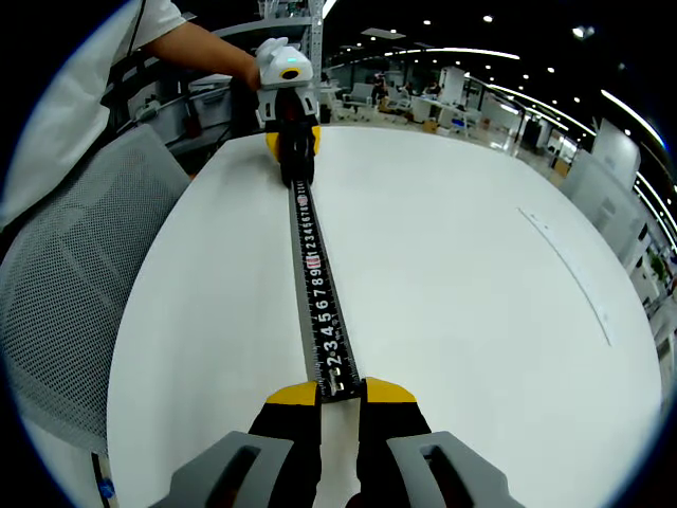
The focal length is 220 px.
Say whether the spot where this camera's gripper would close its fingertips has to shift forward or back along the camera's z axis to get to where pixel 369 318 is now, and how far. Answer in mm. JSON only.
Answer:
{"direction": "forward", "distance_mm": 29}

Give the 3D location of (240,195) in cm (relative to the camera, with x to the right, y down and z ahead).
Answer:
(-13.9, -10.0, 27.5)

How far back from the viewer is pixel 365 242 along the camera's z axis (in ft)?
0.69

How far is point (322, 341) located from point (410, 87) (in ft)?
19.84

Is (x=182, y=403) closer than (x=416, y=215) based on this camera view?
Yes

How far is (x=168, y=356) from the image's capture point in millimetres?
121

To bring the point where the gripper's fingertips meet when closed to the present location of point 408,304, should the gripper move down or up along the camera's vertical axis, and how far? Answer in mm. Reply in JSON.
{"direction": "up", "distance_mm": 34}

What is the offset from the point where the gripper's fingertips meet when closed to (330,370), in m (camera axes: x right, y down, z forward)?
(-0.010, -0.004, -0.009)

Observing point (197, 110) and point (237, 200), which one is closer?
point (237, 200)

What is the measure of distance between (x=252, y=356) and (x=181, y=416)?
0.236 feet

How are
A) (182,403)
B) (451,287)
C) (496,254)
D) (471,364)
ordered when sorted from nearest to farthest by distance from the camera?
(182,403), (471,364), (451,287), (496,254)

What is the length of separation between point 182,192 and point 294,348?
0.37 m

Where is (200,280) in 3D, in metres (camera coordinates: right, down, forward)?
(-0.123, 0.011, 0.168)

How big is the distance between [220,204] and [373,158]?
0.919 feet

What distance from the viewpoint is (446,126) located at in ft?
11.90

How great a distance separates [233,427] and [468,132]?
17.759 ft

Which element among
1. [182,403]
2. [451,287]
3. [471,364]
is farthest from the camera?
[451,287]

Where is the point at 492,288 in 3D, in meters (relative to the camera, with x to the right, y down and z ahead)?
(0.140, 0.019, 0.174)

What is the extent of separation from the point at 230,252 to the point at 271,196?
0.365 feet

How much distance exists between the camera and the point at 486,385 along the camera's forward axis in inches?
4.66

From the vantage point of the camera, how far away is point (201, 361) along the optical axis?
0.12 metres

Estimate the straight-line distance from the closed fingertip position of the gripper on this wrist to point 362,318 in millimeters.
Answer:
41

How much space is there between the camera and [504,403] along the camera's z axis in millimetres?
107

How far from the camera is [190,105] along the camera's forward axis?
82.6 centimetres

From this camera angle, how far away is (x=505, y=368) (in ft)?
0.41

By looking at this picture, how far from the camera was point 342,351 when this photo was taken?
0.13 metres
